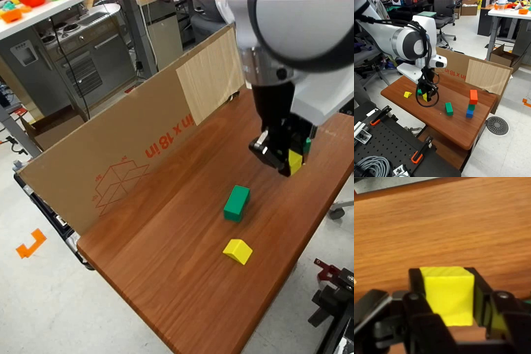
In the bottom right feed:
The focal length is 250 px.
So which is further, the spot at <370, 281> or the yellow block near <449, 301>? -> The spot at <370, 281>
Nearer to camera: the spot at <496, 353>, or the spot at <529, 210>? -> The spot at <496, 353>
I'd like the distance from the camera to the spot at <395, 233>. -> 23.1 centimeters
